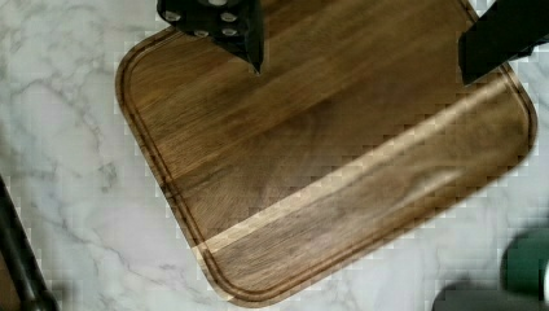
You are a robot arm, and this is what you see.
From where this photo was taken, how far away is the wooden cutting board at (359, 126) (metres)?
About 0.430 m

